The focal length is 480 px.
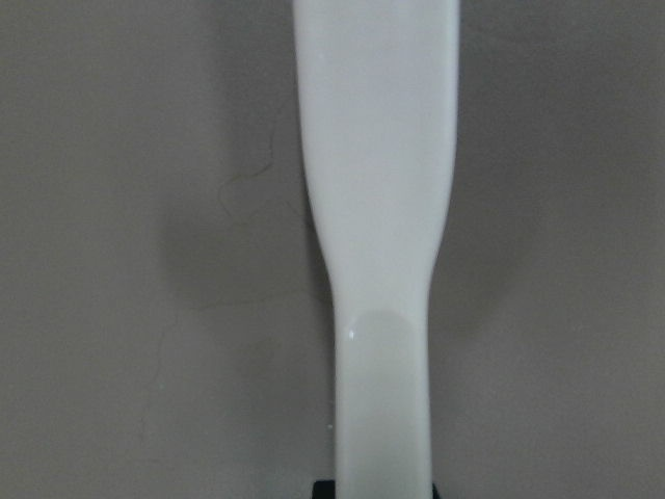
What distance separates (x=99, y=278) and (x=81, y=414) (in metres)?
0.061

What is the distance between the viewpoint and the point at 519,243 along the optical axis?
0.591ft

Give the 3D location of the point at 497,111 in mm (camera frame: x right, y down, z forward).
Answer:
(58, -48, 171)

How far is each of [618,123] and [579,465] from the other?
0.137 meters

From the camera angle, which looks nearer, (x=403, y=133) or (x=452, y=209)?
(x=403, y=133)

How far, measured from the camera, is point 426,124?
0.481 ft

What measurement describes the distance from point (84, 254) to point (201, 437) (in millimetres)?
89

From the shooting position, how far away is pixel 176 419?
0.660ft

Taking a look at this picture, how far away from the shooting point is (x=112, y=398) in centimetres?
20.1

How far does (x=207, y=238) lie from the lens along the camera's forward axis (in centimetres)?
18.5

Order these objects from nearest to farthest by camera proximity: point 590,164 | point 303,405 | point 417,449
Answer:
point 417,449 < point 590,164 < point 303,405

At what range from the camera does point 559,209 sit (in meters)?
0.177

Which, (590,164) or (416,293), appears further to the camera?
(590,164)

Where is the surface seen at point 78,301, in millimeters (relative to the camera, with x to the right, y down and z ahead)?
(-102, 22, 193)

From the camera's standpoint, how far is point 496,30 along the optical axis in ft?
0.542

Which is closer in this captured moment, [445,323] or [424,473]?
[424,473]

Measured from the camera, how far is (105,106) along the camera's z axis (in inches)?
6.94

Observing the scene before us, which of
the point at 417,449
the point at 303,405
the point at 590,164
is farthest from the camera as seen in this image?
the point at 303,405

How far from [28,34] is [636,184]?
0.227 meters

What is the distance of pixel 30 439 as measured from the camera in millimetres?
206

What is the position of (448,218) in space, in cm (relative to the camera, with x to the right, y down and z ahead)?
(4.3, -1.1, 17.9)

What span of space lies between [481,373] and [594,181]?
8.4cm

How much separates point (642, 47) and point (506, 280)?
9.3cm
